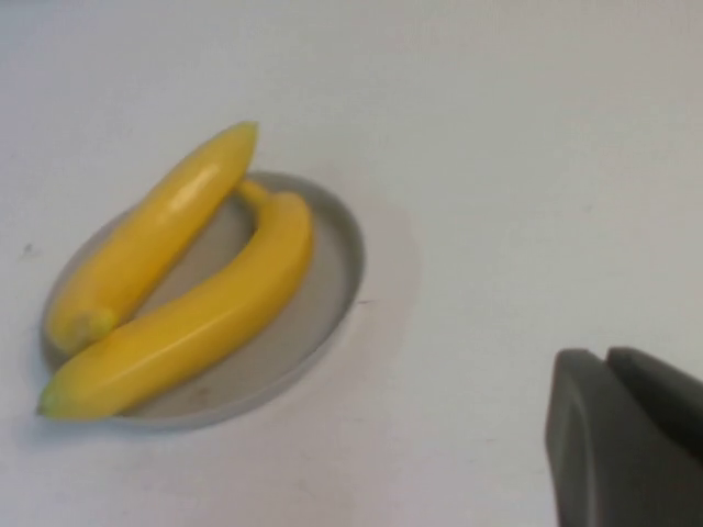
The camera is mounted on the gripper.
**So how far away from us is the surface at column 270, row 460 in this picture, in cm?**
32.7 cm

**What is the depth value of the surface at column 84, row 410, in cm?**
33.1 cm

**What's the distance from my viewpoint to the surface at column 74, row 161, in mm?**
517 mm

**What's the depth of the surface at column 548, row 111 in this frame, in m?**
0.485 m

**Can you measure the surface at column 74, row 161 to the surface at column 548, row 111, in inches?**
14.1 in

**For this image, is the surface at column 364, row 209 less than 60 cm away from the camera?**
Yes

